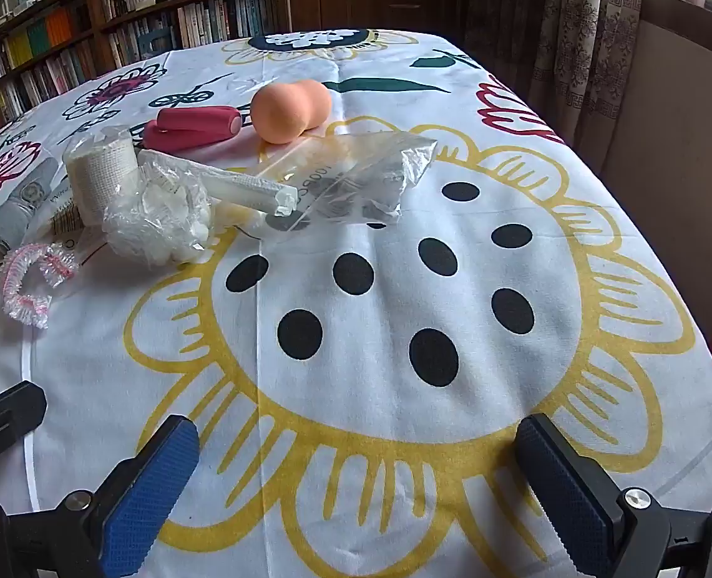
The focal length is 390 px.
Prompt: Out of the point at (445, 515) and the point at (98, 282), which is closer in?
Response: point at (445, 515)

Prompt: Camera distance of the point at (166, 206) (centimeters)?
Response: 14.6

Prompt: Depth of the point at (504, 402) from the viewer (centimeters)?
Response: 11.3

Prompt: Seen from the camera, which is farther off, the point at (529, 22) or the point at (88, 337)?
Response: point at (529, 22)

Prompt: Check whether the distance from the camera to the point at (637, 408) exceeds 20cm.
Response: no

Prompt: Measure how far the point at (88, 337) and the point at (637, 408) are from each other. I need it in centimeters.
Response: 21.6

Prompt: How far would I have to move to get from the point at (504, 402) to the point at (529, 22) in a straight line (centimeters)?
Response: 151.7

